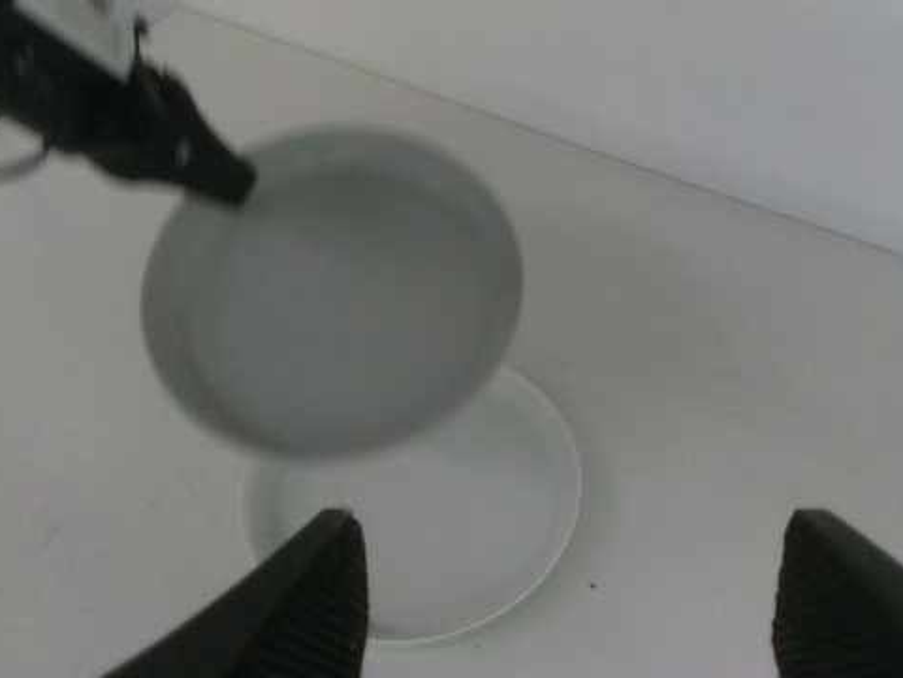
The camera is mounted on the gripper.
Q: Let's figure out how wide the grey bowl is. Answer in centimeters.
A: about 18.3 cm
